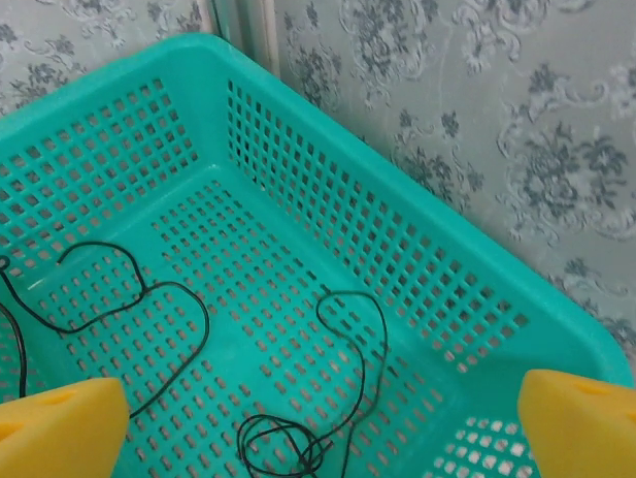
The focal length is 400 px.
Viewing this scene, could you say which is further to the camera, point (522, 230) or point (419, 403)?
point (419, 403)

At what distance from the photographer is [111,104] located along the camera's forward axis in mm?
278

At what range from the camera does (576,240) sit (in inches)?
6.87

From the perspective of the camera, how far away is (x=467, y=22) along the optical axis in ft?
0.536

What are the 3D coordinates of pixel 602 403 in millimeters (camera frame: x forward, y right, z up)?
(72, 52, -30)

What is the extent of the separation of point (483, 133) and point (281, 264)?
0.588 feet

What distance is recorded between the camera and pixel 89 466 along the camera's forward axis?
0.081 meters

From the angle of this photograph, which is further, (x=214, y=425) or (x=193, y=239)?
(x=193, y=239)

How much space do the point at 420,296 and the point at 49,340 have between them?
25.9cm

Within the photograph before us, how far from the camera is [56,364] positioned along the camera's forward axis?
27.4cm

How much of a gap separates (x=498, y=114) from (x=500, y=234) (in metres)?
0.067

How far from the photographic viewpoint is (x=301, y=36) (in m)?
0.272

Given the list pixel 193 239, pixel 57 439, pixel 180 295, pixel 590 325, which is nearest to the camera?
pixel 57 439

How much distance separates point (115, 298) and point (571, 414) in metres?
0.299

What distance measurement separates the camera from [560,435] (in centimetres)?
8.0

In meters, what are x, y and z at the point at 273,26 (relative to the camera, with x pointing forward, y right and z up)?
(0.290, -0.032, 0.154)

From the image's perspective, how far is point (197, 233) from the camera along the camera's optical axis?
1.074 feet

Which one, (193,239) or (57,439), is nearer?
(57,439)

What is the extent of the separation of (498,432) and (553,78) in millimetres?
173

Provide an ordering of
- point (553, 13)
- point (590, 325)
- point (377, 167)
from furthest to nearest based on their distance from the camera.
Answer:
1. point (377, 167)
2. point (590, 325)
3. point (553, 13)

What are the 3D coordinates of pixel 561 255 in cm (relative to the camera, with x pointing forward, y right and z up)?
(18.6, 11.3, -0.8)

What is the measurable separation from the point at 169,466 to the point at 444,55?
0.277 metres

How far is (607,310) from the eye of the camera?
0.180m
